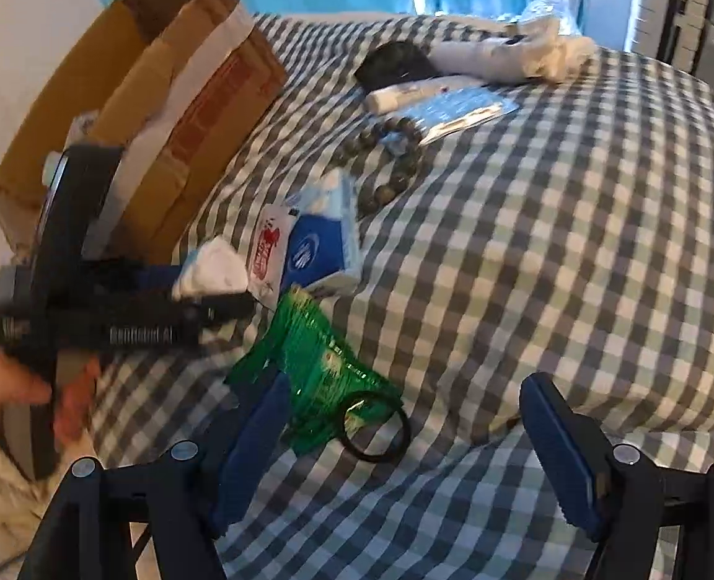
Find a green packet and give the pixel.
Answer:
(320,373)

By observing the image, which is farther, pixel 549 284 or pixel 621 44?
pixel 621 44

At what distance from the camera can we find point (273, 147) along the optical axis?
12.29 inches

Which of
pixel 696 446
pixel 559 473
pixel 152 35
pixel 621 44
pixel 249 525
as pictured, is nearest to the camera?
pixel 559 473

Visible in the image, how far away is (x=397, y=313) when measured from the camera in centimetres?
18.8

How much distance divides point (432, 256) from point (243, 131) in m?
0.240

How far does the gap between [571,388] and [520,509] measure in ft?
0.191

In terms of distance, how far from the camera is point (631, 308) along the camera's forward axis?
14.4cm

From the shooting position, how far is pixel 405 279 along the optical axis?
0.611 feet

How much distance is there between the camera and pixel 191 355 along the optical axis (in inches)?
8.51

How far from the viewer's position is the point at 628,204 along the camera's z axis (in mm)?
162

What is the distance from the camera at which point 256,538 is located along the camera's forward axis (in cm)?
16.4

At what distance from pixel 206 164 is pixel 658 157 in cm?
34.1

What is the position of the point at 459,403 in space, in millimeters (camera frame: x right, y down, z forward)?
(49, 56, 177)

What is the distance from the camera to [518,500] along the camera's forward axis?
12.6cm

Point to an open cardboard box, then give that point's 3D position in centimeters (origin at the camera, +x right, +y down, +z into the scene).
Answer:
[159, 106], at (-14.8, -12.8, 22.7)

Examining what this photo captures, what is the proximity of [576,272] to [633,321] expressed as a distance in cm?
3.7

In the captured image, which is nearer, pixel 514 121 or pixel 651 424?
pixel 651 424

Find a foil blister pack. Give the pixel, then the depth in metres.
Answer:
(457, 106), 0.244 metres

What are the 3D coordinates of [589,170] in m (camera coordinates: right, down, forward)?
(0.127, -0.066, 0.175)

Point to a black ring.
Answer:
(376,426)
